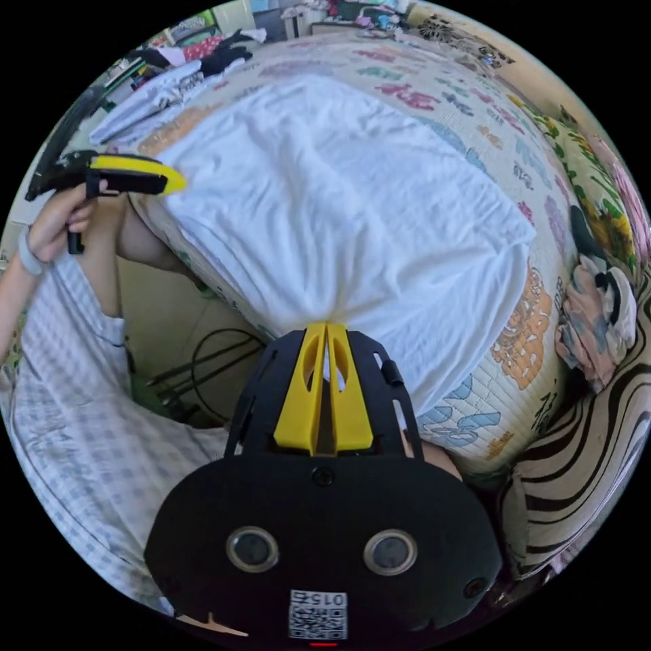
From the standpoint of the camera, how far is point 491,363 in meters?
0.16

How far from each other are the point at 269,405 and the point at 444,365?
0.523ft

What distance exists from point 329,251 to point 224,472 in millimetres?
162

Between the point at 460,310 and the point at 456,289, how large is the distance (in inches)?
0.81

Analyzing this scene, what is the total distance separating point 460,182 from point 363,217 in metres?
0.14

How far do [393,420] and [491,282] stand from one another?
0.640 ft

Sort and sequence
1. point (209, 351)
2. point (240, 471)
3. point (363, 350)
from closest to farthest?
point (240, 471), point (363, 350), point (209, 351)

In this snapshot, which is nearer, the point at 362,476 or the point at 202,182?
the point at 362,476

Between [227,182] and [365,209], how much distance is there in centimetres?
15.1

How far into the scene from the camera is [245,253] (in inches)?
6.42

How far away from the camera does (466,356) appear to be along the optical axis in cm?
15.5

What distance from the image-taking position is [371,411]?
67 mm

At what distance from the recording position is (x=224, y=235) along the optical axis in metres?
0.16

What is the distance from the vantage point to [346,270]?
0.513 feet

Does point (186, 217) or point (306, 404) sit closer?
point (306, 404)

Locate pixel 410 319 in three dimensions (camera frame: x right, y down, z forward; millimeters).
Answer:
(76, -9, 156)

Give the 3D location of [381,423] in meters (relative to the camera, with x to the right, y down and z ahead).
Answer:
(0.021, 0.034, 0.062)

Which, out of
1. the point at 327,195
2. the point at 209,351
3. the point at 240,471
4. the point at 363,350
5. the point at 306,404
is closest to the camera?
the point at 240,471

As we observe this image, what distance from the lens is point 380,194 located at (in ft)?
0.49

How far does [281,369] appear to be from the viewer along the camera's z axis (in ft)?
0.27

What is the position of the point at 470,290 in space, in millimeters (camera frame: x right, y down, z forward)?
(146, -38, 155)

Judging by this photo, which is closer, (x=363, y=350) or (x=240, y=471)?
(x=240, y=471)

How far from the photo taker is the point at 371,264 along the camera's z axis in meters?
0.15
